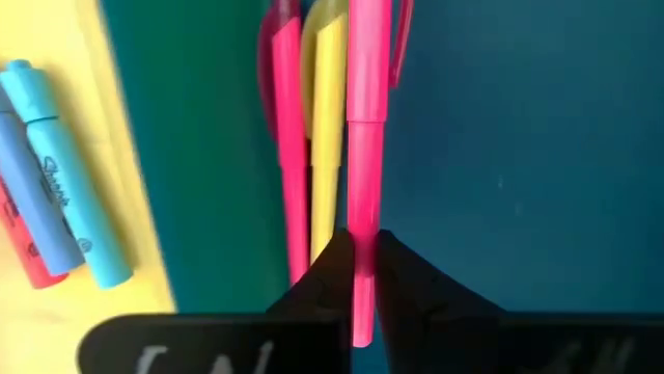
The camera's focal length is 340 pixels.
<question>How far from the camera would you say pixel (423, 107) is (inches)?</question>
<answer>4.9 in</answer>
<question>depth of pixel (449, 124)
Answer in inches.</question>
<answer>4.8 in</answer>
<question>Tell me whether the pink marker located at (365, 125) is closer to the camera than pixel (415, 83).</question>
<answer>yes</answer>
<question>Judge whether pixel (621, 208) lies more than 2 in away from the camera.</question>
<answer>yes</answer>
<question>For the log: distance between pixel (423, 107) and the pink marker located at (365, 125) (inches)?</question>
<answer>1.7 in</answer>
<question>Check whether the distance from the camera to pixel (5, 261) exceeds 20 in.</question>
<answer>no</answer>
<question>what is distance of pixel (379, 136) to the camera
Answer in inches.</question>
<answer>3.6 in</answer>
